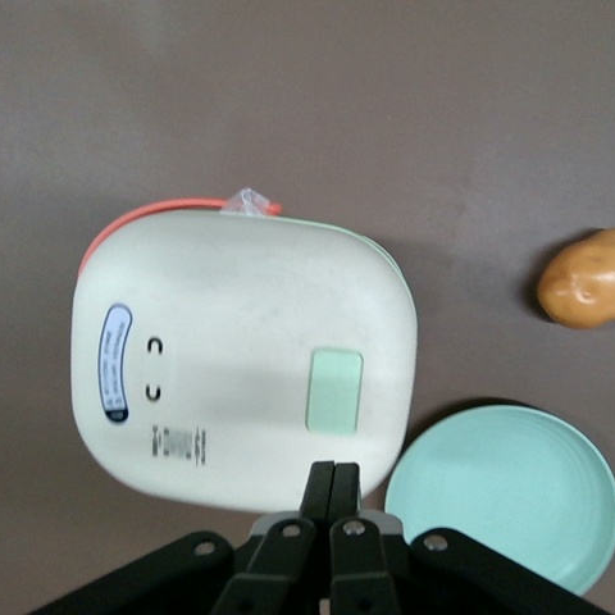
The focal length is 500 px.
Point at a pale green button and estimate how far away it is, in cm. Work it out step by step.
Pixel: (335, 381)
Edge pixels: (330, 432), (338, 350)
Span in pixels = sqrt((338 - 330)**2 + (432 - 350)**2) = 82 px
True span ~ 4.3 cm
Depth = focal length * true span / span in pixels = 500 * 4.3 / 82 = 26.2 cm
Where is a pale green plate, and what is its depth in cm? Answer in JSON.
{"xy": [506, 474], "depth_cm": 43.5}
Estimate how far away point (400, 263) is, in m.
0.423
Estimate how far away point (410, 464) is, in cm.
42.8
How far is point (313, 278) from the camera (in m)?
0.243
